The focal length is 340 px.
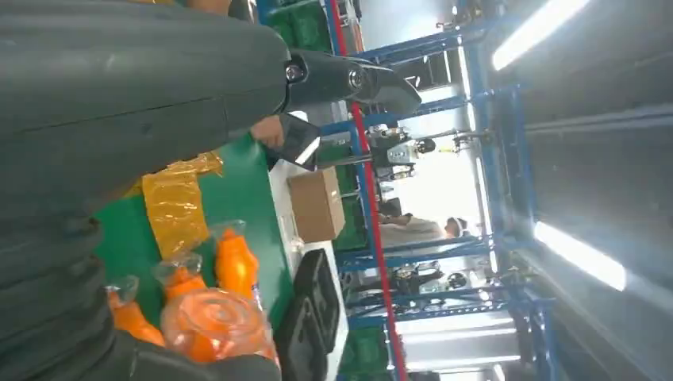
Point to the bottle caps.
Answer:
(213,317)

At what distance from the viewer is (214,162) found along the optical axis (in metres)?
0.631

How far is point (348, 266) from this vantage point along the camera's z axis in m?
2.480

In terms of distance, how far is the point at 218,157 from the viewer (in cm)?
65.2
